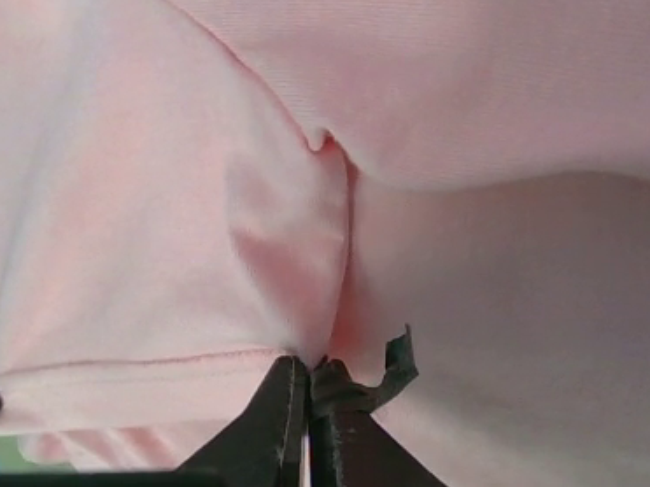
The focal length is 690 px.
Sideways adjustment for the pink t-shirt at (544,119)? Best guess: 1.4 in to the right.
The pink t-shirt — how far ahead of the fingertips along the approach axis? Roughly 0.2 in ahead of the tips.
